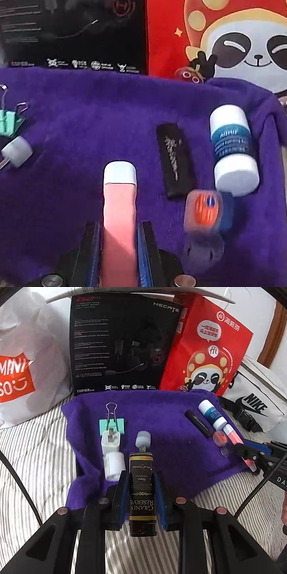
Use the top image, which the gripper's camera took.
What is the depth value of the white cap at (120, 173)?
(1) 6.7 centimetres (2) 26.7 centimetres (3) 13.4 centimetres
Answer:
(3) 13.4 centimetres
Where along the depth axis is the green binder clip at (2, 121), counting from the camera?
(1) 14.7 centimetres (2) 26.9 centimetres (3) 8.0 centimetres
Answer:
(2) 26.9 centimetres
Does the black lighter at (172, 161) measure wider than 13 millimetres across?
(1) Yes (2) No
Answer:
(1) Yes
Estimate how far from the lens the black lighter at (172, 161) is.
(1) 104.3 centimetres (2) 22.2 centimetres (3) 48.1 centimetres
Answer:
(2) 22.2 centimetres
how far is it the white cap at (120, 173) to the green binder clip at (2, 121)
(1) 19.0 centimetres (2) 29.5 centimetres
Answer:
(1) 19.0 centimetres
